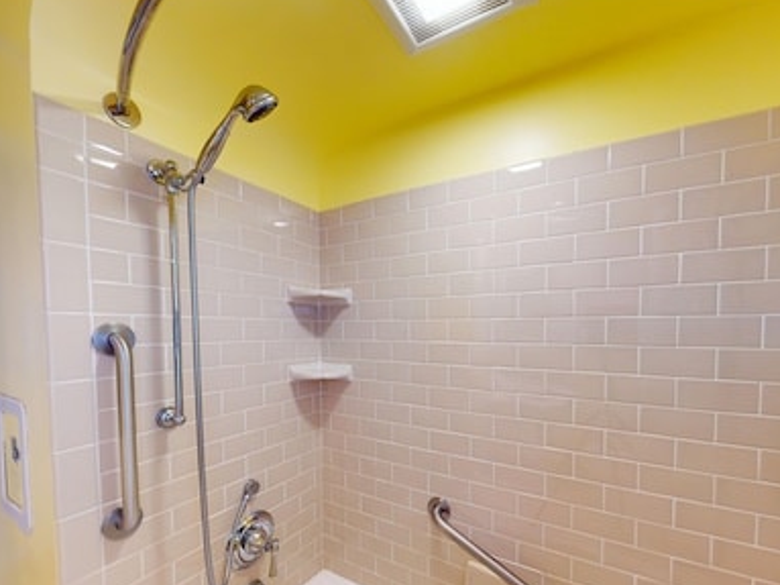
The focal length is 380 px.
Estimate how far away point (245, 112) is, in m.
0.80
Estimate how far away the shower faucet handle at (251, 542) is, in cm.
119.4
